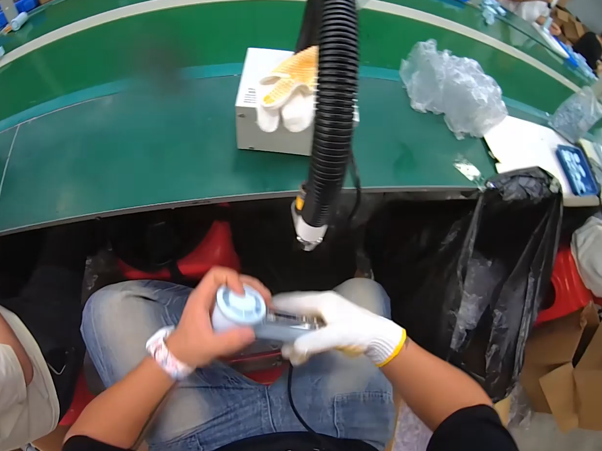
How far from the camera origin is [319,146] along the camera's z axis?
19.9 centimetres

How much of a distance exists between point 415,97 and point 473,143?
158 millimetres

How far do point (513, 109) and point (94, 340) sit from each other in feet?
4.56

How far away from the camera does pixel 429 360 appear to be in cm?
34.8

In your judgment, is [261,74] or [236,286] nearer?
[236,286]

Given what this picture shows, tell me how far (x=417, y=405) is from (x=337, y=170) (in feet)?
1.20

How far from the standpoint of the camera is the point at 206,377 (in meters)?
0.44

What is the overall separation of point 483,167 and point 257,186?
0.46 m

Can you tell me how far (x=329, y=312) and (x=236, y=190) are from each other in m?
0.22

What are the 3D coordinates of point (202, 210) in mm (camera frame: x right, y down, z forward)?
(-209, -34, 616)

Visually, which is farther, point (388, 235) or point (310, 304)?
point (388, 235)

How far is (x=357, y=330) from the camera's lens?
0.36m

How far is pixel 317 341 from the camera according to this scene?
1.136ft

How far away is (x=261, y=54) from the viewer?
0.38 meters

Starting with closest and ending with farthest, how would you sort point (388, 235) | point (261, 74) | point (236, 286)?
point (236, 286), point (261, 74), point (388, 235)

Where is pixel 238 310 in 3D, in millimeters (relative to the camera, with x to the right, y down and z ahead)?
(-67, 91, 309)

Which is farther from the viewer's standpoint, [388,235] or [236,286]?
[388,235]

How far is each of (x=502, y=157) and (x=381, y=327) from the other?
47.8 centimetres

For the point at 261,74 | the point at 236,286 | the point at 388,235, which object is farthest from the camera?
the point at 388,235

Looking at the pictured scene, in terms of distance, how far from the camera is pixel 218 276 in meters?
0.32

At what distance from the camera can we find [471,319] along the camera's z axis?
71.0 centimetres

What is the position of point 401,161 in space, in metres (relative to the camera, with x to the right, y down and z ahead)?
(0.169, -0.109, 0.482)

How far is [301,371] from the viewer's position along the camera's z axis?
0.49 metres
